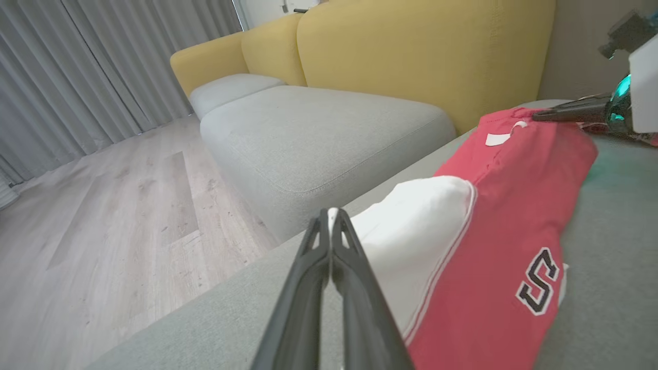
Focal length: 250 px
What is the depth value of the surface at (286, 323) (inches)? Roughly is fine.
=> 2 inches
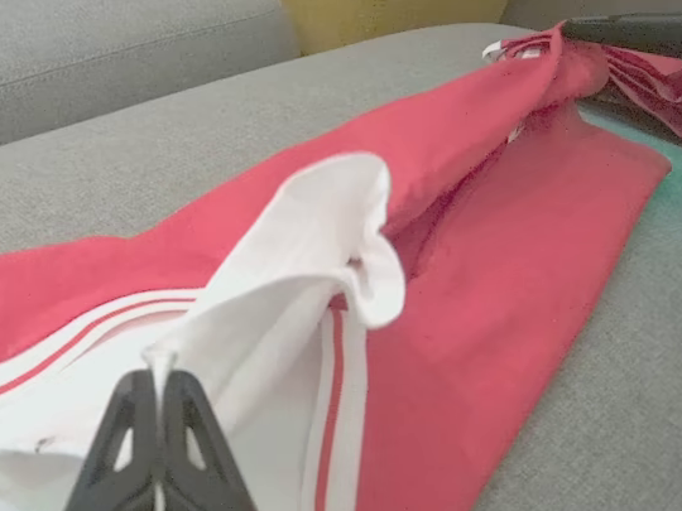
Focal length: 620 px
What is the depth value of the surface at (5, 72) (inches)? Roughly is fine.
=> 19 inches
